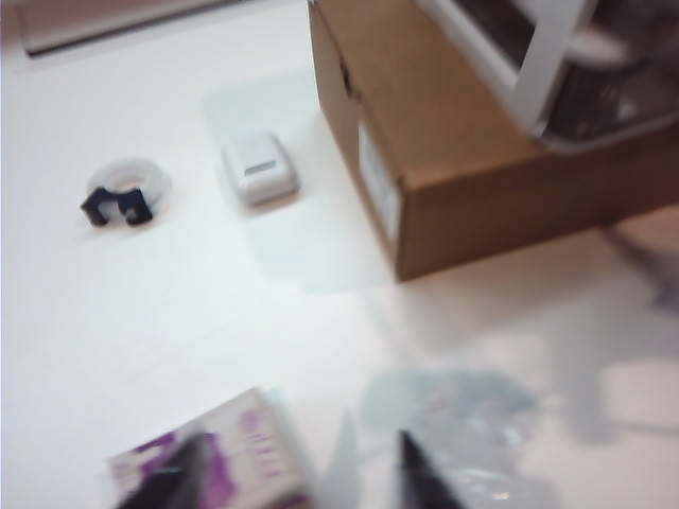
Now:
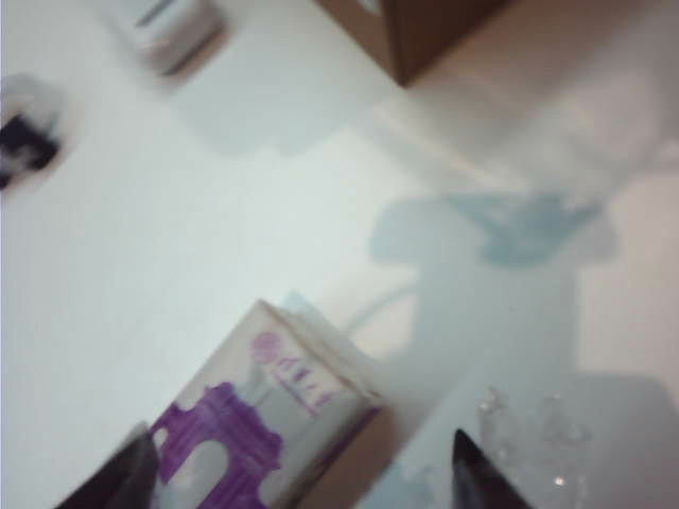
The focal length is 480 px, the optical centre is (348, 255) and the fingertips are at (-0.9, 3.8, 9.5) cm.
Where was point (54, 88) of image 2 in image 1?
[166, 177]
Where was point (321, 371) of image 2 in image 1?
[282, 454]
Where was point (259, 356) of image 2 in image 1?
[241, 426]
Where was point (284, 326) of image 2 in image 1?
[266, 412]
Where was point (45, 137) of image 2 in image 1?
[149, 208]
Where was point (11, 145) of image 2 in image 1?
[124, 205]
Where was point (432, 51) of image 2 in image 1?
[424, 270]
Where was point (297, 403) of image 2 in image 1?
[255, 468]
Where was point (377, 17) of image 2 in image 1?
[392, 238]
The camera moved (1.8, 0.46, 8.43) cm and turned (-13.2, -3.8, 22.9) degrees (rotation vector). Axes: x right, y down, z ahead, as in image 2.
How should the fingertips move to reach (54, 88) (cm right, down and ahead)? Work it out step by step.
In image 1: (166, 177)
Lens distortion: small
Corrected for the turn = (166, 177) rotated by (13.2, 3.8, -22.9) degrees = (155, 139)
Disparity in x = 155 − 54 = 101 px
Pixels from centre = 155 − 348 = -193 px
Depth = (focal length × move right − pixels from centre × move ahead) / disparity = (480 × 1.8 − (-193) × 8.43) / 101 = (864 − (-1626.99)) / 101 = 2490.99 / 101 = 24.7 cm
Right of the camera = (x − centre x) × depth / focal length = (54 − 348) × 24.7 / 480 = -15.1 cm
Down from the camera = (y − centre y) × depth / focal length = (88 − 255) × 24.7 / 480 = -8.6 cm
Offset = (right, down, depth) − fingertips = (-15.1, -8.6, 24.7) − (-0.9, 3.8, 9.5) = (-14.2, -12.4, 15.2) cm
Would the fingertips close on that exact spot? no
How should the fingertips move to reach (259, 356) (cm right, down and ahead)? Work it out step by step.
In image 1: (241, 426)
Lens distortion: small
Corrected for the turn = (241, 426) rotated by (13.2, 3.8, -22.9) degrees = (327, 330)
Disparity in x = 327 − 259 = 68 px
Pixels from centre = 327 − 348 = -21 px
Depth = (focal length × move right − pixels from centre × move ahead) / disparity = (480 × 1.8 − (-21) × 8.43) / 68 = (864 − (-177.03)) / 68 = 1041.03 / 68 = 15.3 cm
Right of the camera = (x − centre x) × depth / focal length = (259 − 348) × 15.3 / 480 = -2.8 cm
Down from the camera = (y − centre y) × depth / focal length = (356 − 255) × 15.3 / 480 = 3.2 cm
Offset = (right, down, depth) − fingertips = (-2.8, 3.2, 15.3) − (-0.9, 3.8, 9.5) = (-1.9, -0.6, 5.8) cm
Would the fingertips close on that exact spot? no
